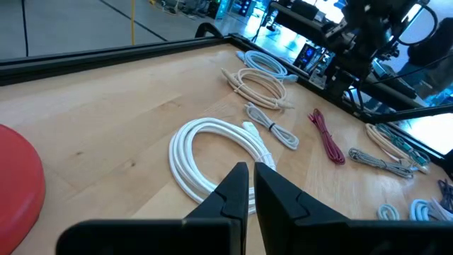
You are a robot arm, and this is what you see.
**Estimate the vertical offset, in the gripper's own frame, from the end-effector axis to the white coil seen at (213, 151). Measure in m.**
Down by 0.080 m

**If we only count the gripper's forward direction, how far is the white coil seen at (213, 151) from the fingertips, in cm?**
18.8 cm

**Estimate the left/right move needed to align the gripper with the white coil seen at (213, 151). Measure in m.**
Left by 0.031 m

